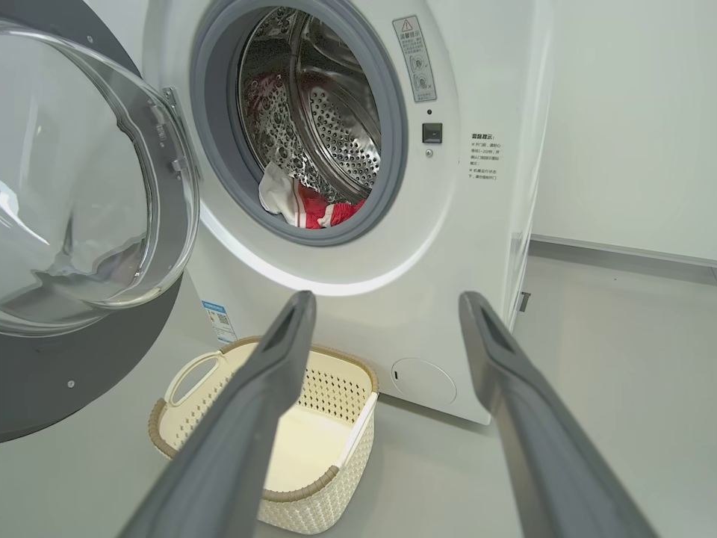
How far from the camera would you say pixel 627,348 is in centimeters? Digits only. 73.0
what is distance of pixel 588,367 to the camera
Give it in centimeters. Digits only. 69.6
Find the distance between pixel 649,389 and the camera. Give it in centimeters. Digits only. 63.4
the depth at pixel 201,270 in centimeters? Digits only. 70.2
